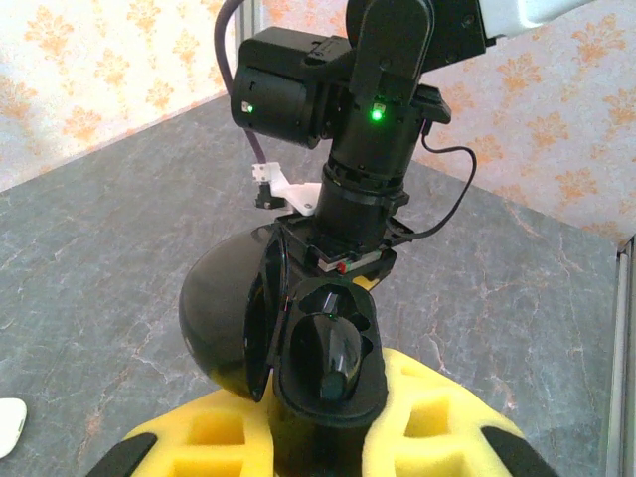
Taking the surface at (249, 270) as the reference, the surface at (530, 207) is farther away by 23 in.
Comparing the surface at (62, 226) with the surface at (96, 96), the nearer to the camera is the surface at (62, 226).
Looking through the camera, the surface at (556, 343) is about 16 in away.
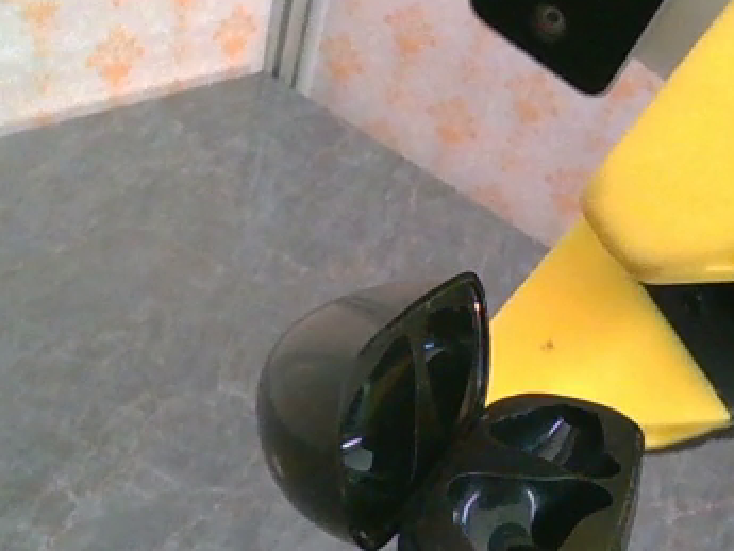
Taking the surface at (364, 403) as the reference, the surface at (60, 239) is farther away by 21 in.
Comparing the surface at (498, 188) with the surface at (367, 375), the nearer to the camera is the surface at (367, 375).
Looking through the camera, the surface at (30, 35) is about 27 in away.
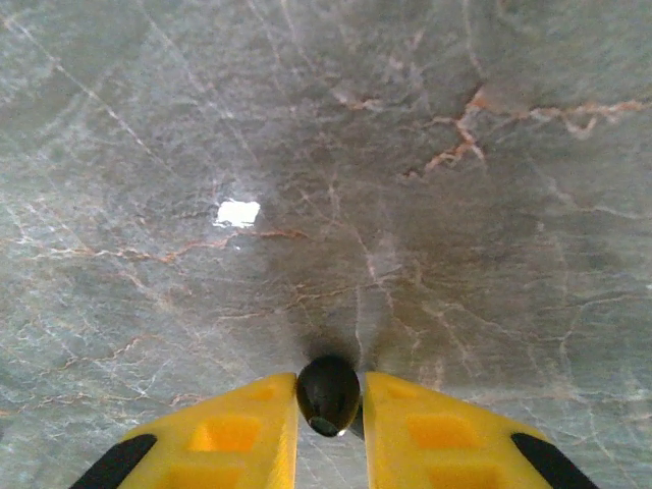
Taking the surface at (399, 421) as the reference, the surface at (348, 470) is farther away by 2 in.
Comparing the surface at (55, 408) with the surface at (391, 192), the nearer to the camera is the surface at (391, 192).
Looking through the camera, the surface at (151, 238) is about 3 in away.
